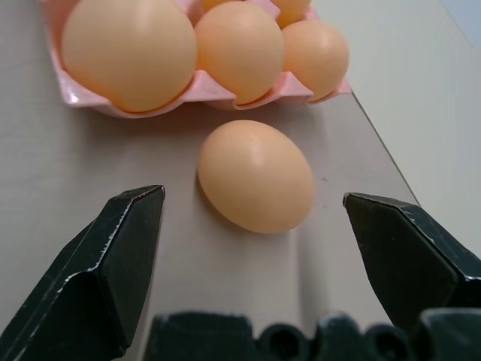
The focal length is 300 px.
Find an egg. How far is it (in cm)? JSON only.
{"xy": [256, 178], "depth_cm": 10.5}
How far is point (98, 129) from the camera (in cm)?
11.4
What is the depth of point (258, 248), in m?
0.123
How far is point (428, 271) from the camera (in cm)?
6.3
